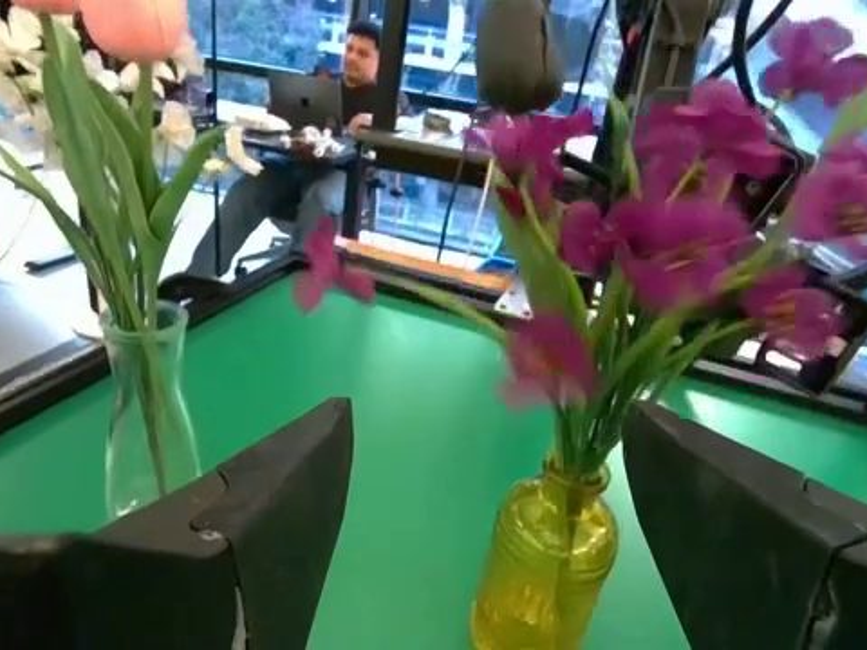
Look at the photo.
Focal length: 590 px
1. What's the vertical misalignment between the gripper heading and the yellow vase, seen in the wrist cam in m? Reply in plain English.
Moving 0.129 meters down aligns it.
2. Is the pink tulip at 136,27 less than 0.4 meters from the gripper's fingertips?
Yes.
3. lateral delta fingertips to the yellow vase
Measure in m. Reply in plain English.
I'd say 0.053 meters right.
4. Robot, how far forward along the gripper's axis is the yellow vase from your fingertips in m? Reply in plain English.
The yellow vase: 0.132 meters.
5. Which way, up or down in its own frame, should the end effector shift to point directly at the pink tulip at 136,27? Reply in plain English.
Go up.
